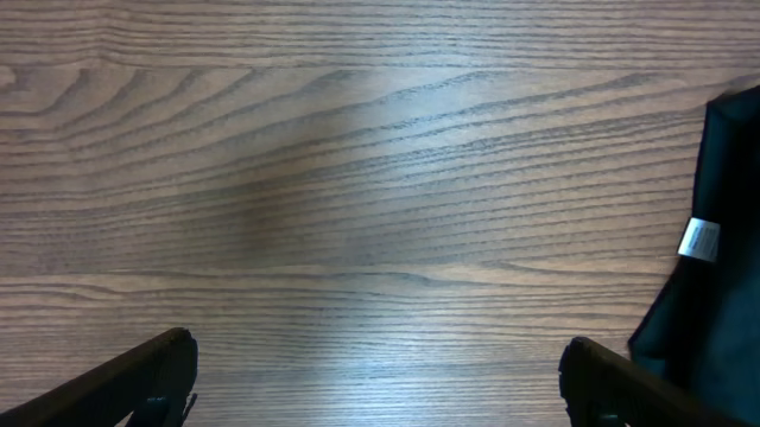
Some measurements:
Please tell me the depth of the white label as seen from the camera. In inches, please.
10.2
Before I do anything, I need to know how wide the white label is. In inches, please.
0.9
